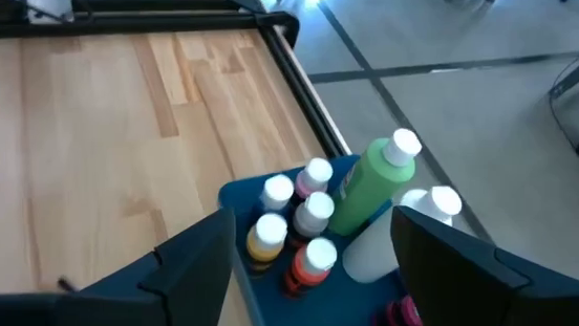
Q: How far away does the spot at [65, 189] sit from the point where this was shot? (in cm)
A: 36.1
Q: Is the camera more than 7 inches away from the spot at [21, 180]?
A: Yes.
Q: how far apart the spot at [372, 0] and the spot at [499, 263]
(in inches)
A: 110.0
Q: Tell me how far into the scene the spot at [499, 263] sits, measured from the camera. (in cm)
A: 6.6
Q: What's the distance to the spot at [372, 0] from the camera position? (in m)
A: 2.515
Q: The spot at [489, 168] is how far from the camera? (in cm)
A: 183.5
